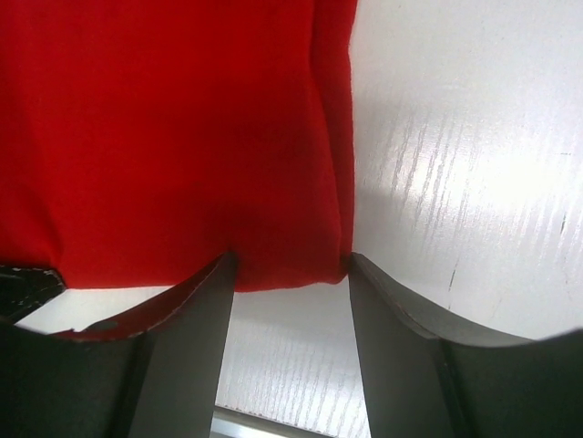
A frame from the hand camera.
Robot, how far forward along the gripper's pointing direction is the red cloth @ x=177, y=131 from your fingertips?
A. 15 centimetres
B. 4 centimetres
C. 27 centimetres
D. 8 centimetres
Answer: B
In order to align with the red cloth @ x=177, y=131, should the arm translate left or right?
A. left
B. right
Answer: A
